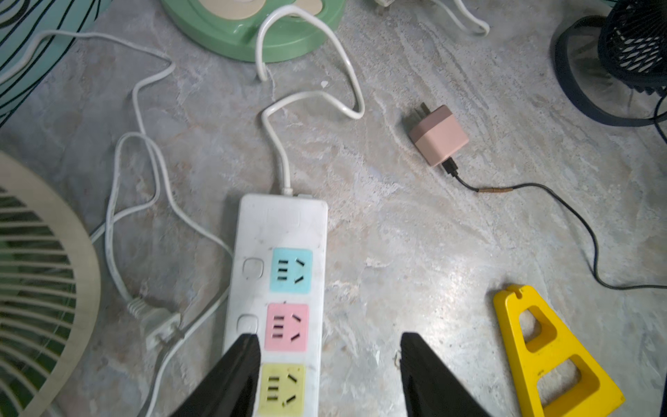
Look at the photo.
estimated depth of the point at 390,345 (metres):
0.22
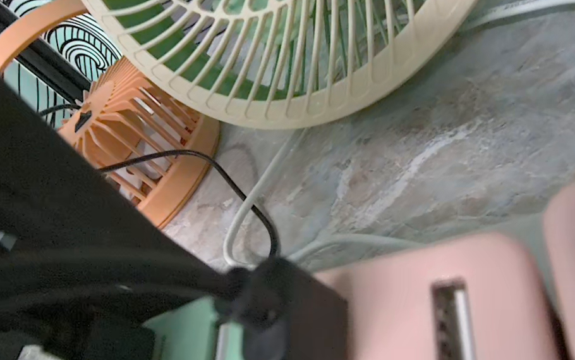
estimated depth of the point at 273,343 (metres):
0.06
